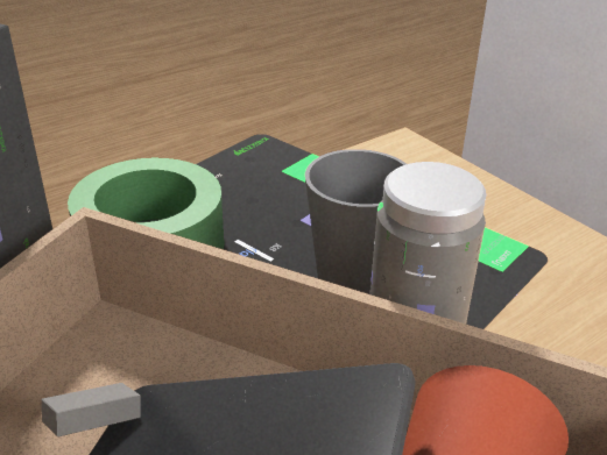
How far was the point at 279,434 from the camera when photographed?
329 millimetres

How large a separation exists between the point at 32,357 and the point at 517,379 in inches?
11.89

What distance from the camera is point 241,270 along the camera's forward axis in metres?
0.449

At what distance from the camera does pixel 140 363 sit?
47.6 centimetres

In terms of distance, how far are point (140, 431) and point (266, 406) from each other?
0.066m

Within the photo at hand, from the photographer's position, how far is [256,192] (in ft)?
2.150

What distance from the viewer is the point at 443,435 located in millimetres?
341

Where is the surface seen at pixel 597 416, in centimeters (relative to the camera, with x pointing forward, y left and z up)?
(38.8, -15.6, -10.1)

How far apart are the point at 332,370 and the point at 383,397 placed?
37mm

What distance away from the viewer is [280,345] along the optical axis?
46.9 cm

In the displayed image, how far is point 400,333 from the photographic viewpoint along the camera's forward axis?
0.419 meters

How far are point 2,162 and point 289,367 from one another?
0.218 m

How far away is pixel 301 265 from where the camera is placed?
0.568 metres

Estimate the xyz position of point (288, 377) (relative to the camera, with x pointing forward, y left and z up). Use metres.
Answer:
(0.365, 0.008, -0.075)

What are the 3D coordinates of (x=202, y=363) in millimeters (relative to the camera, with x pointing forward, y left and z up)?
(476, 66, -88)

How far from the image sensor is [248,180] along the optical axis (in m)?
0.671
